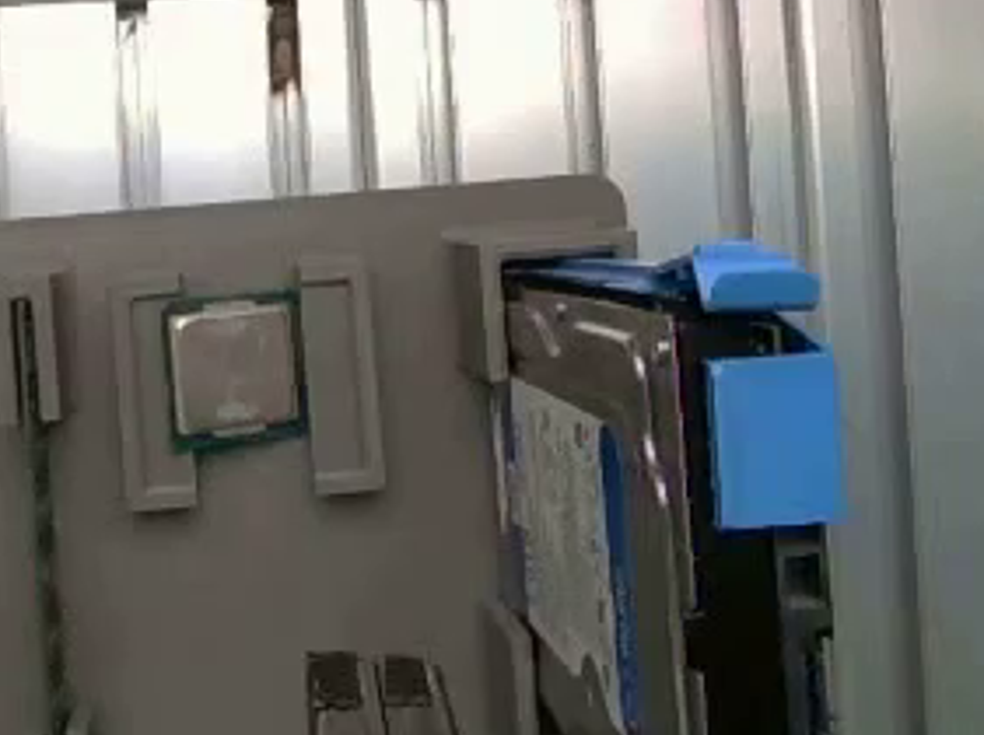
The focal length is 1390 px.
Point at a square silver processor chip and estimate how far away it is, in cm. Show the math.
Pixel: (236, 386)
Opposite edges: (228, 303), (239, 432)
Span in pixels = √((239 - 228)² + (432 - 303)²) = 129 px
True span ≈ 3.3 cm
Depth = focal length · true span / span in pixels = 1390 · 3.3 / 129 = 35.6 cm
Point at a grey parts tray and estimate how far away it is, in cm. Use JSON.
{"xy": [218, 561], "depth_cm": 36.1}
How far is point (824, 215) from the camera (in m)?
0.380
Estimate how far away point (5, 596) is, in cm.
36.0
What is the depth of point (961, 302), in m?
0.380
